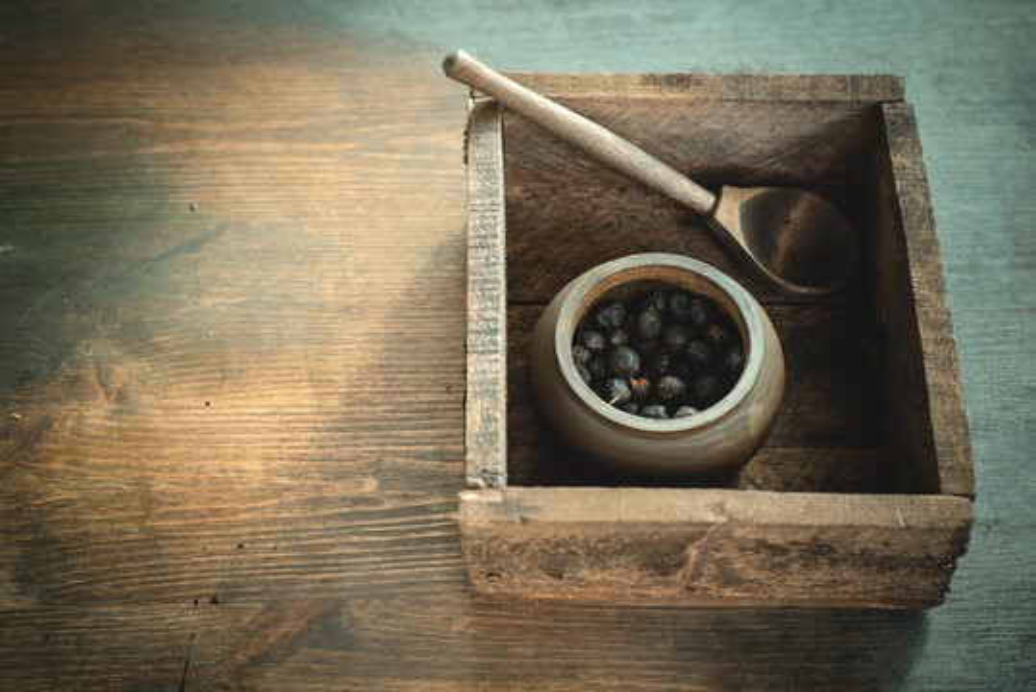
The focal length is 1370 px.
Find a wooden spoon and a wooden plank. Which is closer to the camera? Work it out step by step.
Wooden spoon: pixel (739, 212), depth: about 48.3 cm
Wooden plank: pixel (714, 546), depth: about 41.6 cm
Comparison: 41.6 < 48.3
Closer: wooden plank
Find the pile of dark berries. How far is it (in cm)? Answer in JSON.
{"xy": [658, 352], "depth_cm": 45.2}
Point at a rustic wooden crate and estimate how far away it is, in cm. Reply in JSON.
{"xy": [844, 358], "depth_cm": 48.2}
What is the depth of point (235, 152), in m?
0.56
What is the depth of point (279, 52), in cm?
58.4
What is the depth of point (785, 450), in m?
0.47
